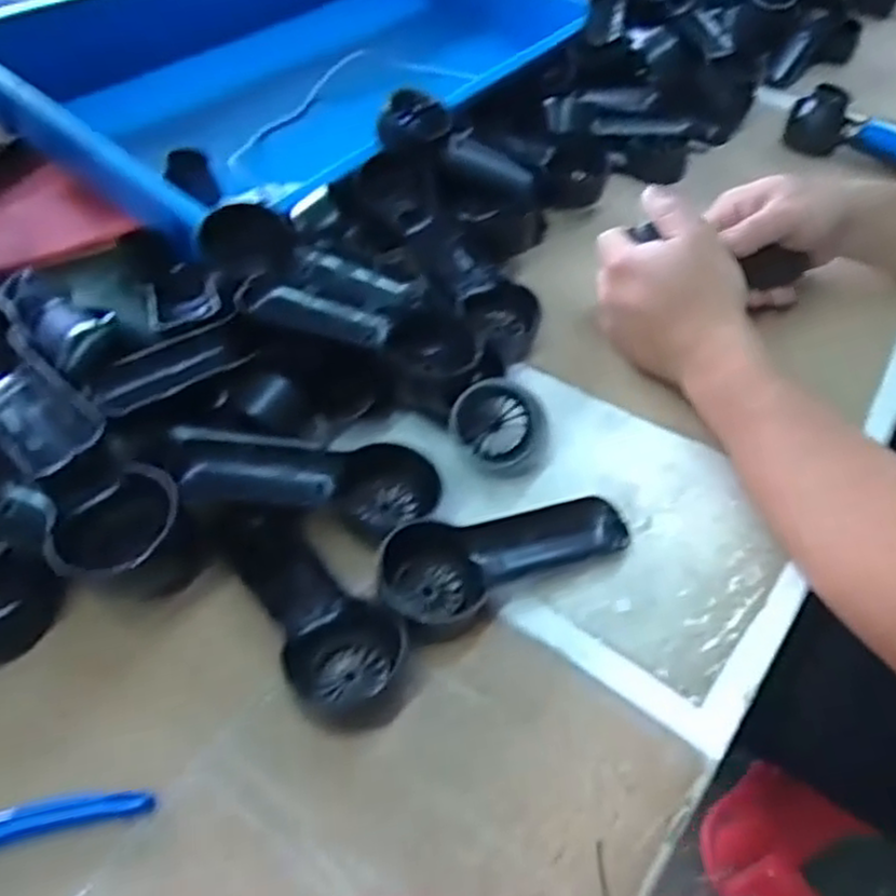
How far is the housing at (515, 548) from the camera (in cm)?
44.8
